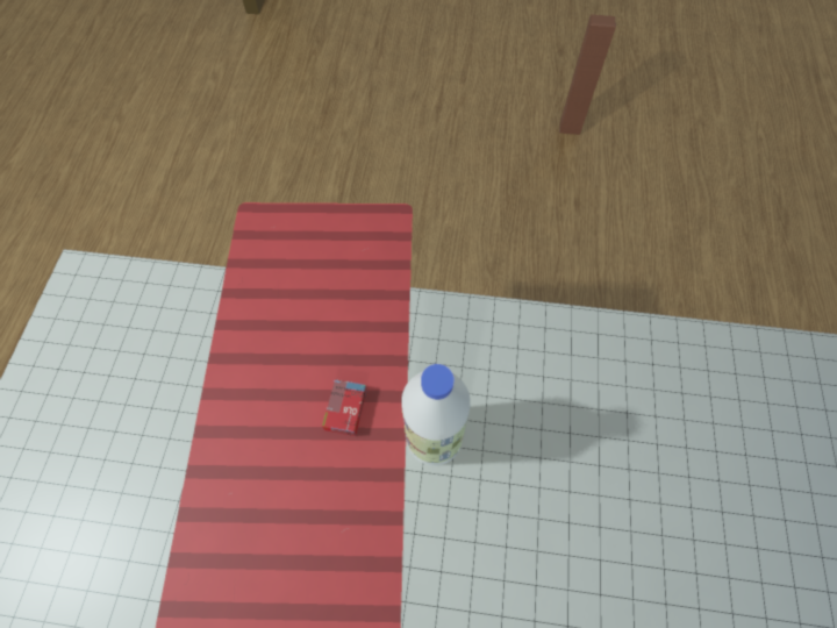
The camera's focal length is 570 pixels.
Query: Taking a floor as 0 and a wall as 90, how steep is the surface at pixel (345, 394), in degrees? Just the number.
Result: 0
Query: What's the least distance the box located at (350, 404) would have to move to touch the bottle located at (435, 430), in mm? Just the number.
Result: 61
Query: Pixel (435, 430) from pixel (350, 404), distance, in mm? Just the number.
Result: 177
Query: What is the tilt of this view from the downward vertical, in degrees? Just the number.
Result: 27
